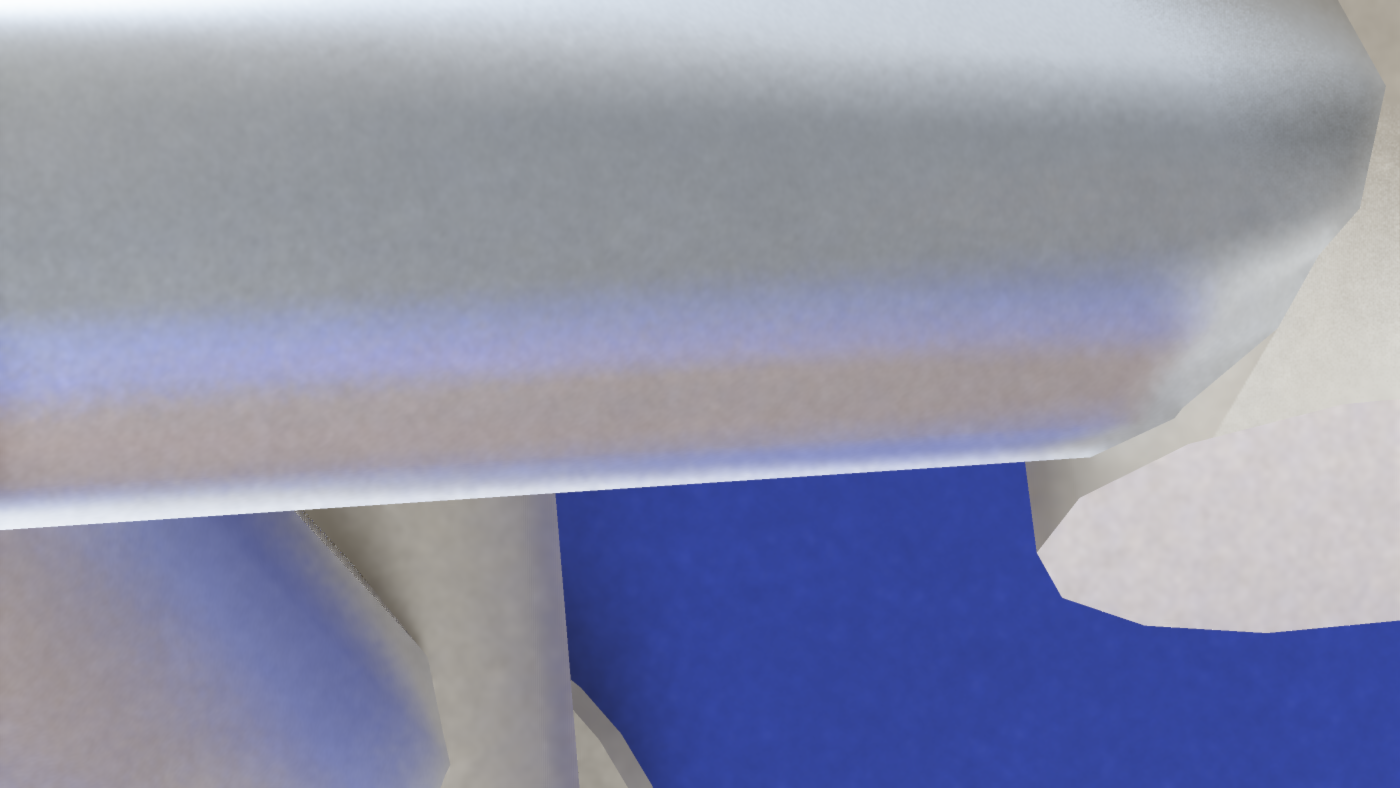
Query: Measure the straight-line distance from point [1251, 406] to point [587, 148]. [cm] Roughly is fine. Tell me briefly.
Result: The estimated distance from point [587, 148] to point [1251, 406] is 11 cm.
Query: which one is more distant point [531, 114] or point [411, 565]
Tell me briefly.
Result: As for point [531, 114] and point [411, 565], the farther away is point [411, 565].
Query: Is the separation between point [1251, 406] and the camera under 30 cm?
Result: no
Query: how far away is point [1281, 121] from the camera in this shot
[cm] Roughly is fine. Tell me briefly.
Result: The z-distance from the camera to point [1281, 121] is 48 cm.
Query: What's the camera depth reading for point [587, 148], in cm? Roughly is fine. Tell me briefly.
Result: The range from the camera to point [587, 148] is 40 cm.
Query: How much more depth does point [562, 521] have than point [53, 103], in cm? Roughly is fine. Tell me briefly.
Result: The front-to-back separation from point [53, 103] back to point [562, 521] is 33 cm.
